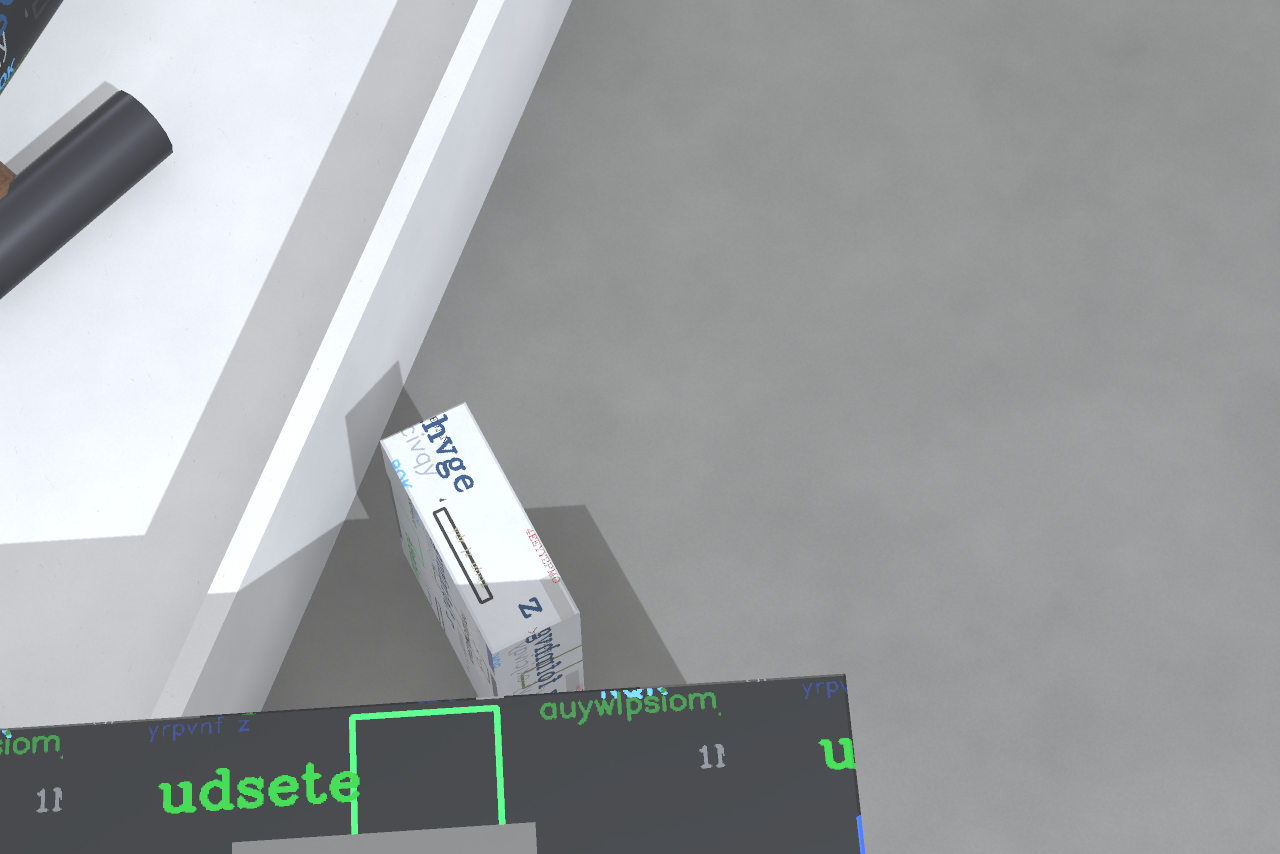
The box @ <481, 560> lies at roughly 71.2 centimetres from the camera.
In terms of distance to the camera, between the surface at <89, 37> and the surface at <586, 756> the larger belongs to the surface at <89, 37>.
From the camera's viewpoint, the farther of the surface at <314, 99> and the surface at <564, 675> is the surface at <314, 99>.
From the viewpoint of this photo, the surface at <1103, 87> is 87.8 centimetres away.
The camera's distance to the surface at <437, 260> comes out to 82.1 centimetres.
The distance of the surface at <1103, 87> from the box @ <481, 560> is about 30.2 centimetres.
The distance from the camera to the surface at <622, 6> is 89.2 centimetres.
